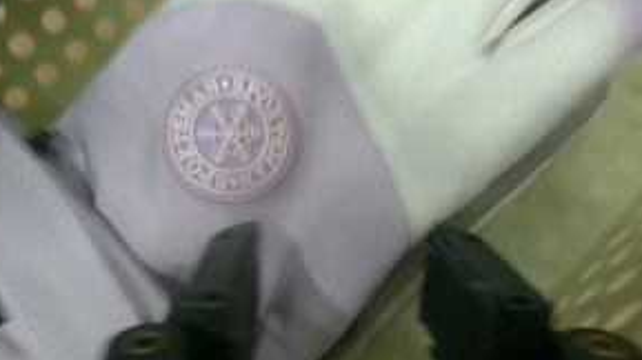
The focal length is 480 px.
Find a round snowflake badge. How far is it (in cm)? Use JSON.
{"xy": [232, 125], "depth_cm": 9.2}
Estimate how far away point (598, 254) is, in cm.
15.2
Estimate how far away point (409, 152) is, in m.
0.094
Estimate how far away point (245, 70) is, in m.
0.093
